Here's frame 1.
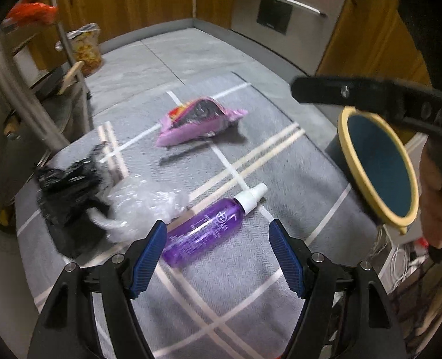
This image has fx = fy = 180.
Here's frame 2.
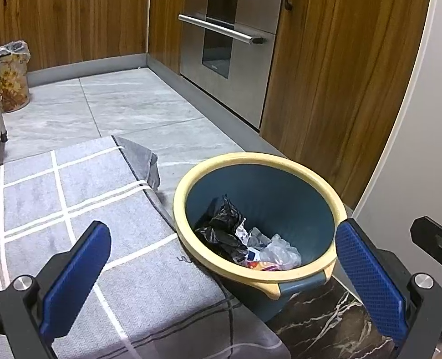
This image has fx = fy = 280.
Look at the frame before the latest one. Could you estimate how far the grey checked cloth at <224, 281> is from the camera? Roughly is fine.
Close to 158 mm.
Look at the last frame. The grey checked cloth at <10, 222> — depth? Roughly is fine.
The camera is 346 mm from the grey checked cloth at <10, 222>.
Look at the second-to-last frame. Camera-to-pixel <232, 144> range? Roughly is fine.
Close to 231 mm.
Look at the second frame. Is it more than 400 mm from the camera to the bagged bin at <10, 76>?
yes
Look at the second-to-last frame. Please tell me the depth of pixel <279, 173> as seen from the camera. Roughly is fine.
Pixel <279, 173> sits about 217 mm away.
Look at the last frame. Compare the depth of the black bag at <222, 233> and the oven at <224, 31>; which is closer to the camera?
the black bag
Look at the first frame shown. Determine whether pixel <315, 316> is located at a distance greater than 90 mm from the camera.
no
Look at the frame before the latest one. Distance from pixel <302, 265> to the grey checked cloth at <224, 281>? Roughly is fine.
I'd say 114 mm.
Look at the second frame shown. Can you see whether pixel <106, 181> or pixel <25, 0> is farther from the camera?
It would be pixel <25, 0>.
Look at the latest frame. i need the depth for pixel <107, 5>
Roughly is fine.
Its depth is about 1234 mm.
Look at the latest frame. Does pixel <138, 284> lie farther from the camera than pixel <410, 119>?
no
